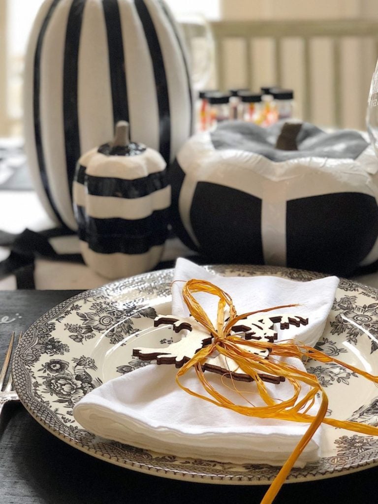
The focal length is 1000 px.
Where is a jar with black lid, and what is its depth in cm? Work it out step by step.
Pixel: (204, 110)
Opposite edges: (201, 130), (205, 89)
Size in pixels = √((205 − 201)² + (130 − 89)²) = 41 px
Actual size ≈ 5.5 cm
Distance from the camera = focal length × actual size ÷ size in pixels = 1000 × 5.5 ÷ 41 = 134.1 cm
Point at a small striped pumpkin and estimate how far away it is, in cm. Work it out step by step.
Pixel: (122, 206)
Opposite edges: (120, 277), (122, 121)
Size in pixels = √((122 − 120)² + (277 − 121)²) = 156 px
Actual size ≈ 14.3 cm
Distance from the camera = focal length × actual size ÷ size in pixels = 1000 × 14.3 ÷ 156 = 91.7 cm
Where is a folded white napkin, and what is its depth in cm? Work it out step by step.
Pixel: (198, 418)
Opposite edges: (124, 442), (337, 281)
Size in pixels = √((337 − 124)² + (442 − 281)²) = 267 px
Actual size ≈ 17.4 cm
Distance from the camera = focal length × actual size ÷ size in pixels = 1000 × 17.4 ÷ 267 = 65.2 cm
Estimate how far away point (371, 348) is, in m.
0.751
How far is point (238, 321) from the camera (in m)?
0.739
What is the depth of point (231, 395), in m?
0.674
